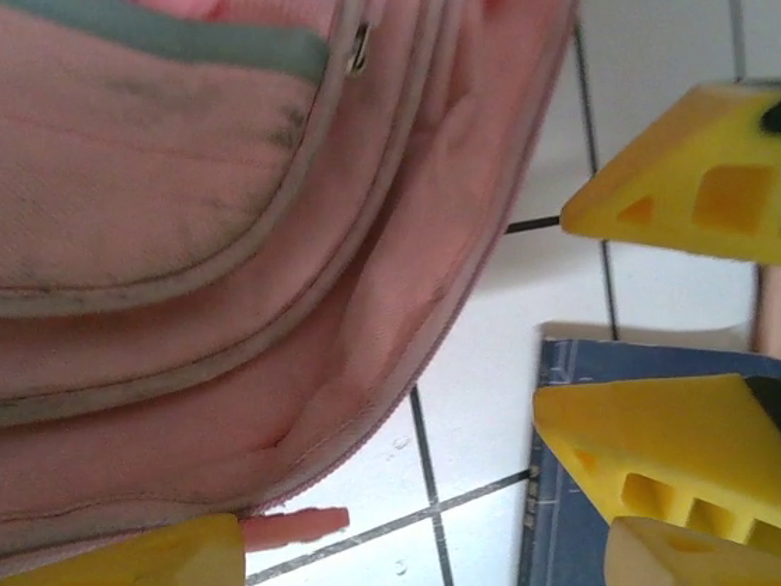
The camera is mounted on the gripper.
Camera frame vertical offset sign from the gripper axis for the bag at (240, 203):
Up.
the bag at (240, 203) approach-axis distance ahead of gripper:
39 millimetres.
